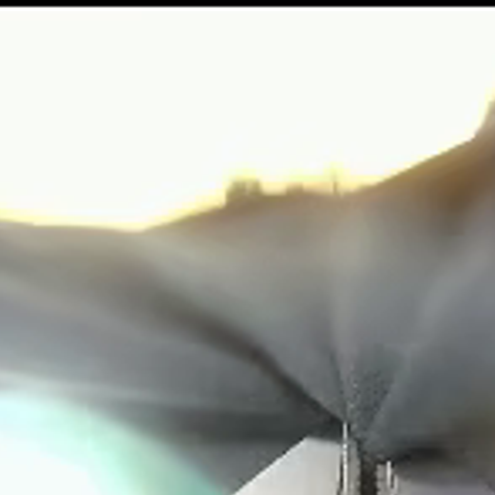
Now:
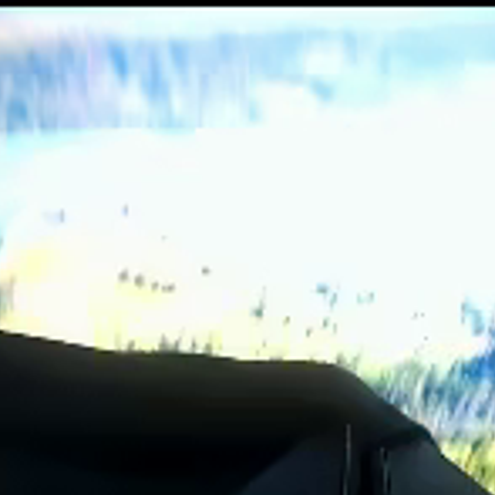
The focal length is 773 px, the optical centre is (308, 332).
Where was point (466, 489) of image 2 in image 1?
on the gripper
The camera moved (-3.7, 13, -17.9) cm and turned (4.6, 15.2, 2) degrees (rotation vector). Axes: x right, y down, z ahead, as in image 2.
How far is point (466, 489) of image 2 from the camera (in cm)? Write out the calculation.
Same point in image 1: it moves with the camera, so can't triangulate
Estimated depth ≈ 12.5 cm
